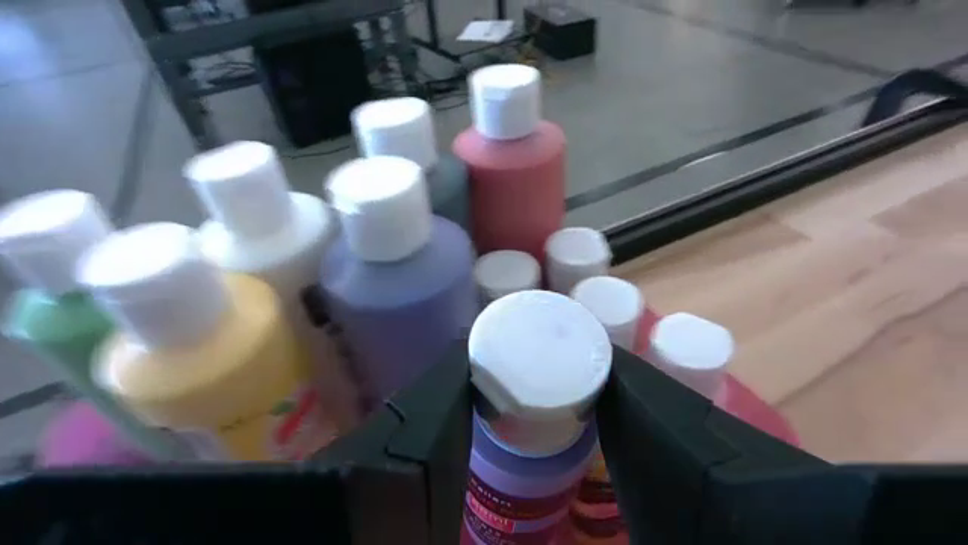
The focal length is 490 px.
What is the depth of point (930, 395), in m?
0.256
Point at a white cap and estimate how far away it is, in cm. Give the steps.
Position in the image: (55, 221)
Opposite edges: (21, 279), (73, 190)
Apparent span = sqrt((73 - 21)^2 + (279 - 190)^2) = 103 px
Actual span: about 3.0 cm
Distance from the camera = focal length * actual span / apparent span = 490 * 3.0 / 103 = 14.3 cm
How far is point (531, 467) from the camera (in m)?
0.100
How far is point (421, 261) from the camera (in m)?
0.152
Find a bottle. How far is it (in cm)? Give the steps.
Position in the image: (508, 149)
Opposite edges: (508, 65), (508, 249)
Apparent span = 249 - 65 = 184 px
Actual span: about 7.7 cm
Distance from the camera = focal length * actual span / apparent span = 490 * 7.7 / 184 = 20.5 cm
